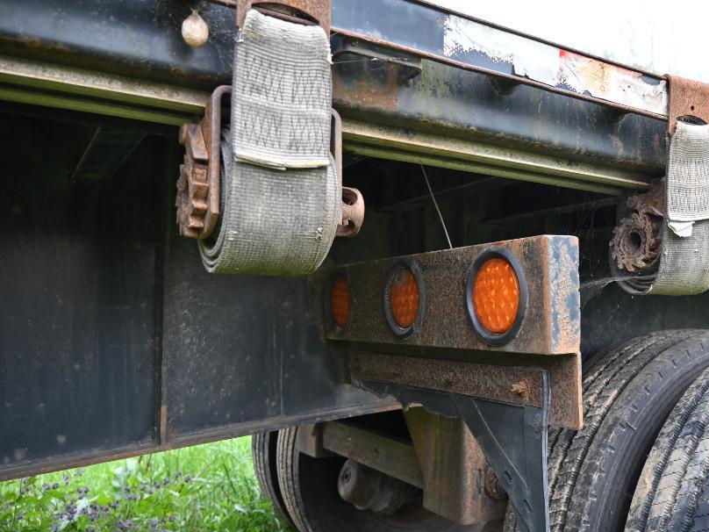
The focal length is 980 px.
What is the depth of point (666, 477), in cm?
140.8
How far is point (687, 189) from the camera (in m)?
1.361
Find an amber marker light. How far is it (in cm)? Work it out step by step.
Location: (496, 295)
Edges: (496, 248), (497, 345)
Size in the image = √((497 - 496)² + (345 - 248)²) = 97 px
Physical size ≈ 11.6 cm
Distance = focal length · physical size / size in the image = 980 · 11.6 / 97 = 117.2 cm
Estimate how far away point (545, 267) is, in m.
1.110
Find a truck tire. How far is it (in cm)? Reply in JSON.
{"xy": [608, 458], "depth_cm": 148.7}
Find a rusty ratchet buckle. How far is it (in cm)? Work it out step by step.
Location: (210, 176)
Edges: (181, 168), (361, 194)
Size in the image = √((361 - 181)² + (194 - 168)²) = 182 px
Physical size ≈ 19.1 cm
Distance = focal length · physical size / size in the image = 980 · 19.1 / 182 = 102.8 cm
